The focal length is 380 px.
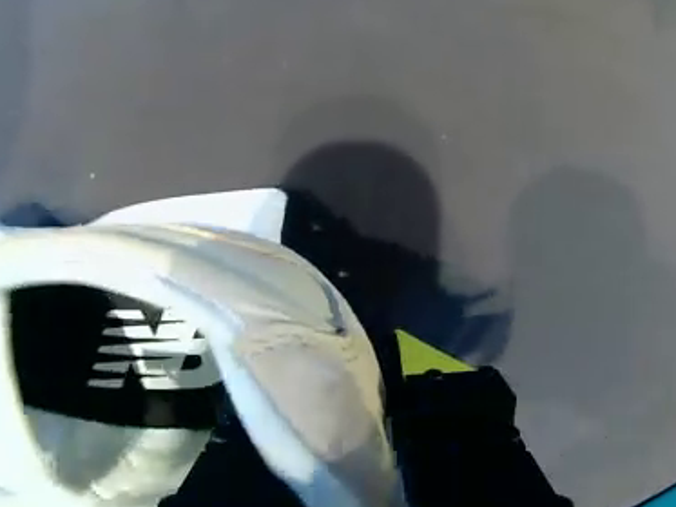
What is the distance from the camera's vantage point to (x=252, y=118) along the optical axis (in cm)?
15.0

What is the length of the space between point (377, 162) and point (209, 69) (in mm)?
85

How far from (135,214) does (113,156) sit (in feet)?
0.10

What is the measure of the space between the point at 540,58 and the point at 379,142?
8.7cm

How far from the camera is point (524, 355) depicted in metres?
0.17

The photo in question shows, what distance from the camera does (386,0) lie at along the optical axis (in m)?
0.14

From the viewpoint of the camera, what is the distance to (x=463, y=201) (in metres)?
0.15

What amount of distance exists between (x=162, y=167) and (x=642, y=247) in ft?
0.79

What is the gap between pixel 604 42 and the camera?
13.5 centimetres

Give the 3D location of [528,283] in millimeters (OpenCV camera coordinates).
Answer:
(86, 16, 159)

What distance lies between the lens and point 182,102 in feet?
0.49

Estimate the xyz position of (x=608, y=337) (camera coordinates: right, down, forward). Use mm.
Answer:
(140, 51, 163)

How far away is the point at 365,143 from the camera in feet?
0.49

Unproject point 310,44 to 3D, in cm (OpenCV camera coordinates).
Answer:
(-1.3, -8.7, 14.3)

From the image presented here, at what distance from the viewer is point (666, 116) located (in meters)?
0.14

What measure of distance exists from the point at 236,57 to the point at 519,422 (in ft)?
0.74

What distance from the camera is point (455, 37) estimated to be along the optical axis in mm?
140

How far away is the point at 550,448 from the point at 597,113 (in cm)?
18.5
